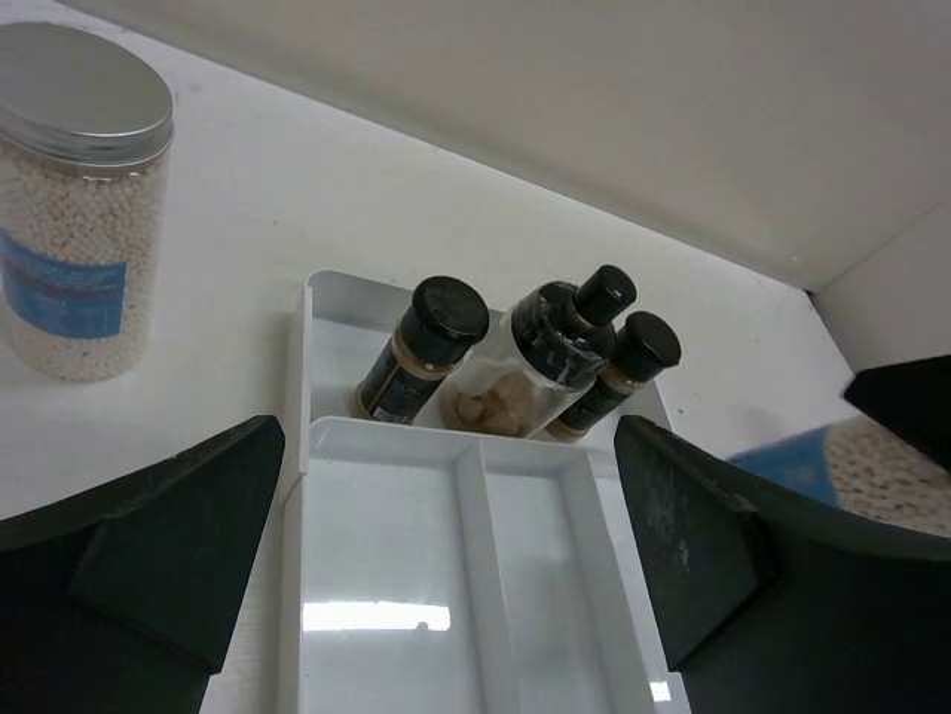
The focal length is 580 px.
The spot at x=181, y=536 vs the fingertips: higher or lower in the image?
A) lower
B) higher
A)

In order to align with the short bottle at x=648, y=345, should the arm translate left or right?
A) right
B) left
A)

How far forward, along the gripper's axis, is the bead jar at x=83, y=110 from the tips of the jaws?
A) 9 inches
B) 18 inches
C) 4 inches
C)

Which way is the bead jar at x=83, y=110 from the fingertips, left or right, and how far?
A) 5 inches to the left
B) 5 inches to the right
A)

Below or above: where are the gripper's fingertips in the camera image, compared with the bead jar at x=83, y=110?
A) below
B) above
A)

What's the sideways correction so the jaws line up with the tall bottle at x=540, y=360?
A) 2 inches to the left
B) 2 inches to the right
B)

